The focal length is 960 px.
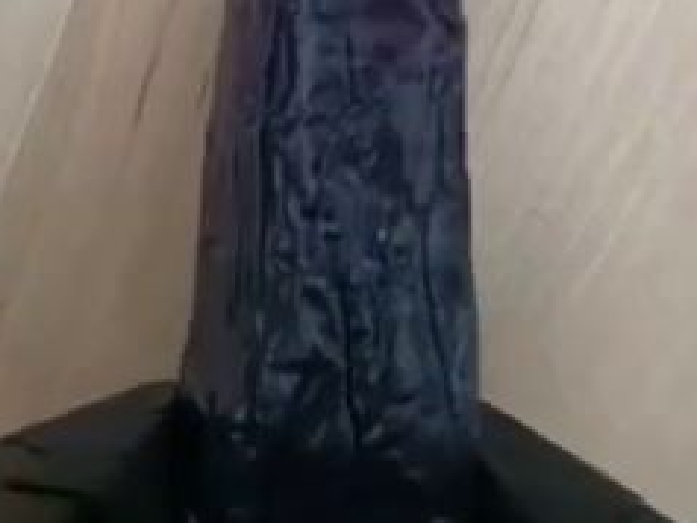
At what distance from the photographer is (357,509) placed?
0.08 m

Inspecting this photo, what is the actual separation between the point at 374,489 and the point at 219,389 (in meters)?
0.02

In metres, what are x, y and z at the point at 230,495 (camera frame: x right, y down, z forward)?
(-0.011, 0.021, 0.085)

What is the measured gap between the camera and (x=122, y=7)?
9.7cm

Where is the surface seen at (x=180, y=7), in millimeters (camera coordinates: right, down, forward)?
(-18, -27, 98)

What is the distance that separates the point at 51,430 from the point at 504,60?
6.2 cm

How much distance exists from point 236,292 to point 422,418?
0.02 meters

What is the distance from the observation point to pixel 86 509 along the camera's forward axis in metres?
0.06

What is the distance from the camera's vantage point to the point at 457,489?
3.37 inches

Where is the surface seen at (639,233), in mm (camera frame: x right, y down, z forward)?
(32, -3, 114)

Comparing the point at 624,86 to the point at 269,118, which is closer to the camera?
the point at 269,118

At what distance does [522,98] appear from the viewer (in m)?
0.11

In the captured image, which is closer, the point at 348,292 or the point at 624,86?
the point at 348,292

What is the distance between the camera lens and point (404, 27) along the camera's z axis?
8.8 cm

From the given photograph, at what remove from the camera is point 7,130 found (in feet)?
0.31

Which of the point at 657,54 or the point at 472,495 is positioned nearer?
the point at 472,495

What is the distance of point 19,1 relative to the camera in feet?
0.31

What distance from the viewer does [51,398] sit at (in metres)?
0.10

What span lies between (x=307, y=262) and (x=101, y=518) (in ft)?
0.10

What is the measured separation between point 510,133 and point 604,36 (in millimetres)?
14

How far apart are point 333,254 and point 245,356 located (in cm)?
1.2
